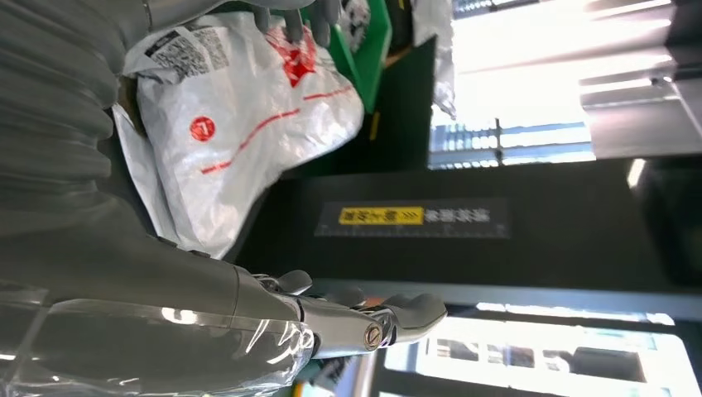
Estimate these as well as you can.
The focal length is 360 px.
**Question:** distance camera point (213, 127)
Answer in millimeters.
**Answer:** 316 millimeters

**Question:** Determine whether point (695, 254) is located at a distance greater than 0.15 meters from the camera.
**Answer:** yes

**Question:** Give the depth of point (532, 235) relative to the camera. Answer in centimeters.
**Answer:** 31.7 centimeters

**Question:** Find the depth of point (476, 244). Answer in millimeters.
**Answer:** 328 millimeters

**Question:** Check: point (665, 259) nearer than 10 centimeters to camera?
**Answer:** no

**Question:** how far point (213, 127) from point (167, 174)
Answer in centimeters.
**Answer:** 5.7 centimeters

